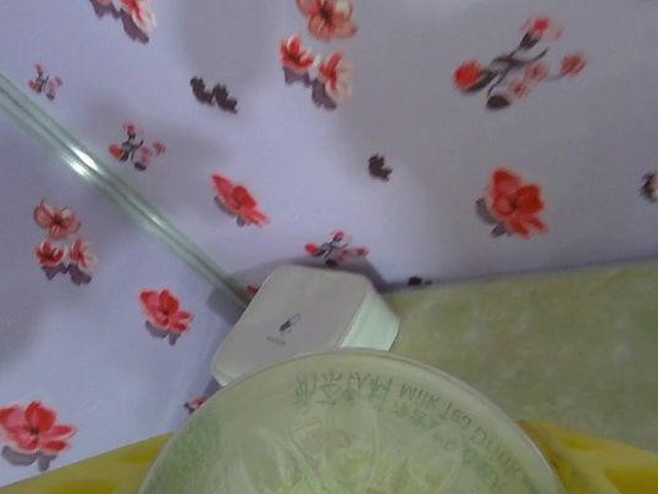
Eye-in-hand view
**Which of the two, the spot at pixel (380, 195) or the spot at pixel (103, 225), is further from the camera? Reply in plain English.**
The spot at pixel (103, 225) is deeper.

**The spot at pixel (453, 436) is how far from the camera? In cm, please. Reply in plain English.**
7.9 cm.

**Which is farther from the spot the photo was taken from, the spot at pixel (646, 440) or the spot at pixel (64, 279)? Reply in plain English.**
The more distant is the spot at pixel (64, 279).

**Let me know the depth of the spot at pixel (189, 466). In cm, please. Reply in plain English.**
Depth: 8.0 cm.

